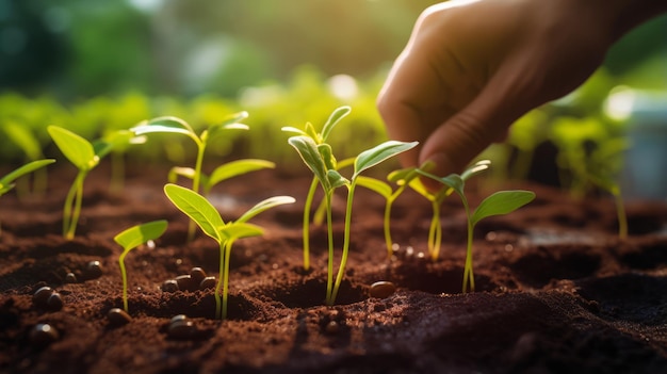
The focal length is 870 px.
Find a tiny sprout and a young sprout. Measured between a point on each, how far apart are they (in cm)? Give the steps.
Tiny sprout: pixel (220, 229), depth ~ 36.4 cm
Young sprout: pixel (335, 180), depth ~ 37.7 cm
Offset in the image plane ~ 5.2 cm
Depth offset = 37.7 - 36.4 = 1.3 cm
Straight-line distance = sqrt(offset in the image plane**2 + depth offset**2) = sqrt(5.2**2 + 1.3**2) = 5.4 cm
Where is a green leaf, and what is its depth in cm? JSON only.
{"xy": [501, 204], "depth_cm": 40.1}
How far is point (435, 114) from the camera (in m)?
0.51
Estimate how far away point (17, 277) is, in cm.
43.4
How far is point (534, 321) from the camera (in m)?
0.37
